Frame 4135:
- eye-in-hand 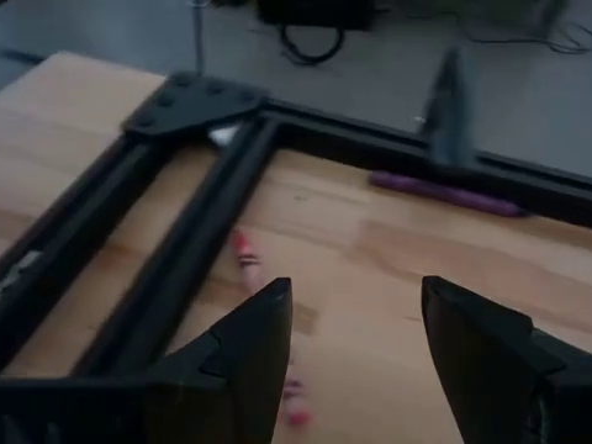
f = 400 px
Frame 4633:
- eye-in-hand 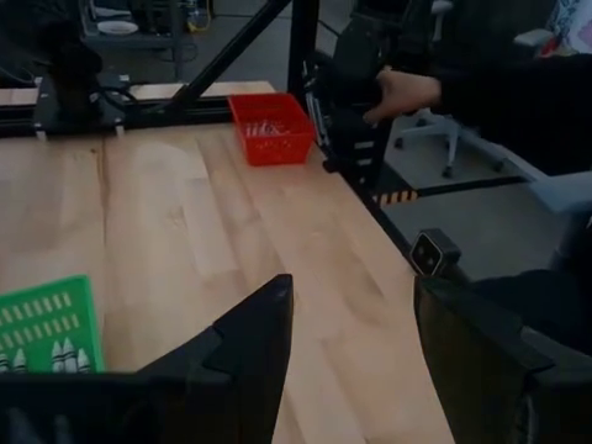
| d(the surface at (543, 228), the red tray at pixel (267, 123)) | 180.0 centimeters. |
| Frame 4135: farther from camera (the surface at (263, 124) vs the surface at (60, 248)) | The surface at (263, 124). |
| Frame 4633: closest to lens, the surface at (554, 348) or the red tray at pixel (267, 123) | The surface at (554, 348). |
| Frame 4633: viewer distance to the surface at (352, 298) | 43.3 centimeters. |
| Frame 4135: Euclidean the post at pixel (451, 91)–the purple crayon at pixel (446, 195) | 6.1 centimeters. |
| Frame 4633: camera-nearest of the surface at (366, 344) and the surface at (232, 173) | The surface at (366, 344). |
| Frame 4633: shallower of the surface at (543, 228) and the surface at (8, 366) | The surface at (8, 366). |
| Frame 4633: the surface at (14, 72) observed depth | 228.4 centimeters. |
